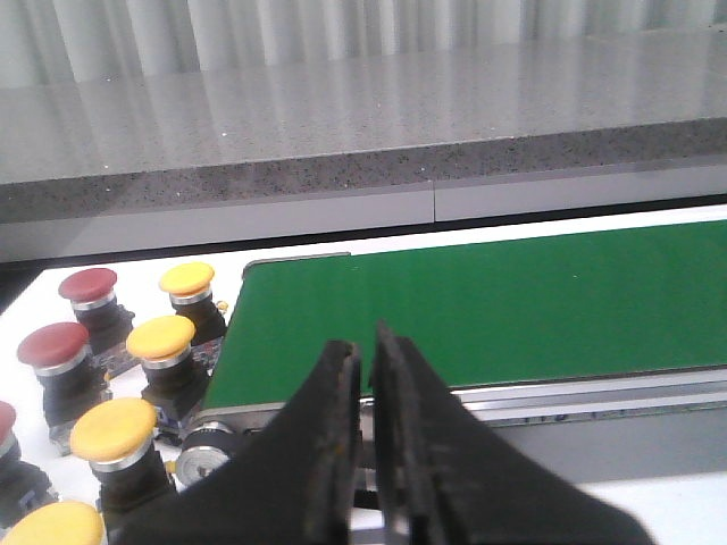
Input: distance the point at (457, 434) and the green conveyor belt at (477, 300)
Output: 26.9 cm
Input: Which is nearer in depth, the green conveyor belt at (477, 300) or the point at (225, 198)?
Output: the green conveyor belt at (477, 300)
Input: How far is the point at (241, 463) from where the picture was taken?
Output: 7.0 cm
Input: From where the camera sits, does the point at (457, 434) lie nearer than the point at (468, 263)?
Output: yes
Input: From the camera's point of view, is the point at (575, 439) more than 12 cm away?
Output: yes
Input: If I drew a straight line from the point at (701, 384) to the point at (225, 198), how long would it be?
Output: 43.9 cm
